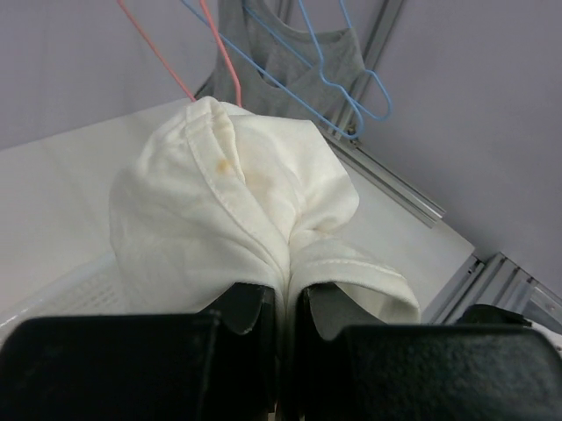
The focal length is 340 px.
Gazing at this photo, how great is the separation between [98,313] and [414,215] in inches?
24.11

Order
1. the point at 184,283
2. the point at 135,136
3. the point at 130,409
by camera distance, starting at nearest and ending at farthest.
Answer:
the point at 130,409 → the point at 184,283 → the point at 135,136

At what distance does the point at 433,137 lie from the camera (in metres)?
0.69

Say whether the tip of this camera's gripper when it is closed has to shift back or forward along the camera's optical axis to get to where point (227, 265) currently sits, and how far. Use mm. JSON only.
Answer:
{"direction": "back", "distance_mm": 40}

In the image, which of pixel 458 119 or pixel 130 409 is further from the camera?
pixel 458 119

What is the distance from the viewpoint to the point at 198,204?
11.9 cm

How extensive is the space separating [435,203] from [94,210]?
25.94 inches

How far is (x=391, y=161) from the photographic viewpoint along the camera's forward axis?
789 mm

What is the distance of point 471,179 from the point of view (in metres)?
0.68

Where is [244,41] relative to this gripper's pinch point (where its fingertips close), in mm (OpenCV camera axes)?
(-62, -274, 363)

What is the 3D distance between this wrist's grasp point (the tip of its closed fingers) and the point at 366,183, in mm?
654

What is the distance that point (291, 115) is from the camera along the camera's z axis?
52.1 cm

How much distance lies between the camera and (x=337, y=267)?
105 mm

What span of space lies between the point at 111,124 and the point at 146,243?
0.69 metres

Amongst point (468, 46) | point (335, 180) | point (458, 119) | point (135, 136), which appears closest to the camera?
point (335, 180)

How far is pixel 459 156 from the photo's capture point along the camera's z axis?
0.68m

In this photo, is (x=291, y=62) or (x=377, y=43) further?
(x=377, y=43)

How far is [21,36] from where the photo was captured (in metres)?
0.52

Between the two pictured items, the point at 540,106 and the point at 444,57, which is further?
the point at 444,57

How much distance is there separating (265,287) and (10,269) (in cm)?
55.6

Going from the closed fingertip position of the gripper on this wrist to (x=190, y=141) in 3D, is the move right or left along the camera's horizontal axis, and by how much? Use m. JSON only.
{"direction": "left", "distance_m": 0.037}

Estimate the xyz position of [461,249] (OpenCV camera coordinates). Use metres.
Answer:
(0.365, 0.080, 0.707)

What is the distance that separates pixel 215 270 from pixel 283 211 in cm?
3.2

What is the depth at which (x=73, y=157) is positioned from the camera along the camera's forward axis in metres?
0.64

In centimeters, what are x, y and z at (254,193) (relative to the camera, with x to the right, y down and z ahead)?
(-1.2, -0.7, 12.7)

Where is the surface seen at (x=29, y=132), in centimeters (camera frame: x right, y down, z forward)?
(-47.3, -14.6, 62.6)

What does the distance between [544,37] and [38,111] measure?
84.9 centimetres
